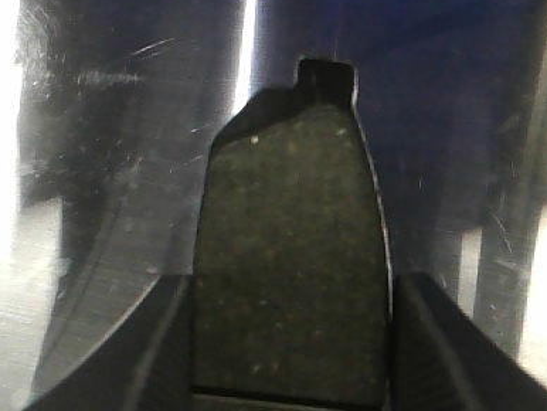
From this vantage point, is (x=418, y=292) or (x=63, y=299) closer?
(x=418, y=292)

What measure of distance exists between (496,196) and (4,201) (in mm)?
233

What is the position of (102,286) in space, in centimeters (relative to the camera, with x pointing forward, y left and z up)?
(32.4, 7.7, -3.7)

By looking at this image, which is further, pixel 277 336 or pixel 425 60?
pixel 425 60

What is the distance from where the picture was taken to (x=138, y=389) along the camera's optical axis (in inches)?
3.35

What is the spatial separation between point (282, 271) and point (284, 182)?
0.050 ft

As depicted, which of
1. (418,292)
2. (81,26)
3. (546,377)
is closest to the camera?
(418,292)

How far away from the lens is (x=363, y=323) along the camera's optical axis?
118 mm

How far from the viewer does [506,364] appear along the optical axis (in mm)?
90

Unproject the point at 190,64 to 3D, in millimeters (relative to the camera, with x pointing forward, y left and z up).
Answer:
(367, 44, 75)

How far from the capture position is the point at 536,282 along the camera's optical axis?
294 mm

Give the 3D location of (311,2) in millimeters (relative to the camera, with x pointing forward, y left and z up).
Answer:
(373, -20, 111)

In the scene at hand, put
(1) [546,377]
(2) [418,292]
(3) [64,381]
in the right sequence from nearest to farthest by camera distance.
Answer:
(3) [64,381] < (2) [418,292] < (1) [546,377]

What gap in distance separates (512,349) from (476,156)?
88 millimetres

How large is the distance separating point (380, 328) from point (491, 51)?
26.2 cm

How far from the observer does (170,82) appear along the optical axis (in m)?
0.364

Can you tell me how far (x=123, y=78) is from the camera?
36.8 centimetres

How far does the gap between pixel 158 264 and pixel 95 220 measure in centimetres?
3.9

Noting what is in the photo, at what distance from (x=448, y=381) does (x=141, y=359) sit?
39 millimetres

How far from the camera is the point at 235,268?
4.72 inches

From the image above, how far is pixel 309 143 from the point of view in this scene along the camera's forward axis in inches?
4.77

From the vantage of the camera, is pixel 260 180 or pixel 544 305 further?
pixel 544 305

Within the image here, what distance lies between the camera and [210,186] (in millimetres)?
121
